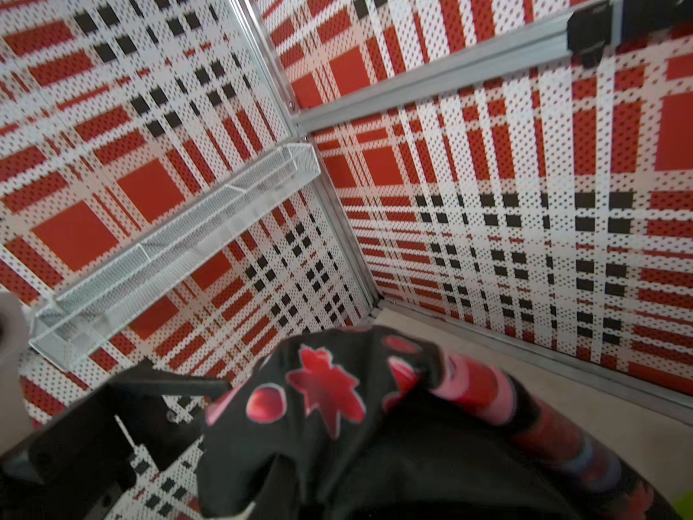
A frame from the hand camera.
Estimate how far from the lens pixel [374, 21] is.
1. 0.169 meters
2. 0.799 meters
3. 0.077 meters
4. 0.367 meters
4
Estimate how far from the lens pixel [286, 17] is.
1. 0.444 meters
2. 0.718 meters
1
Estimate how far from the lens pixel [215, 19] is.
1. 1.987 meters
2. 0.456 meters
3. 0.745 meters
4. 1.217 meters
2
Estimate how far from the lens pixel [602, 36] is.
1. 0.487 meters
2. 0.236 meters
2
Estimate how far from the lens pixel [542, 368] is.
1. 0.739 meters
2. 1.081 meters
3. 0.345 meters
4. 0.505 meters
4
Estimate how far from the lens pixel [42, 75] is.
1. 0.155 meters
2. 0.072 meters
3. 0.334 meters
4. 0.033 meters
3
